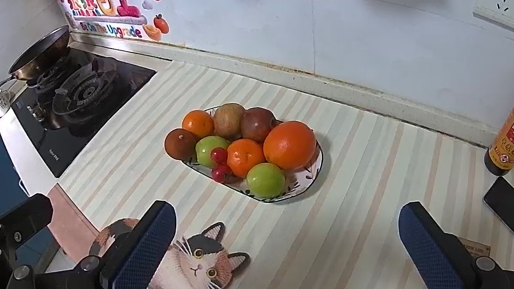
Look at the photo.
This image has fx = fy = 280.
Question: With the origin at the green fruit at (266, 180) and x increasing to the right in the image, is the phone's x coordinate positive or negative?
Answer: positive

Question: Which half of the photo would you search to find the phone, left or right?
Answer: right

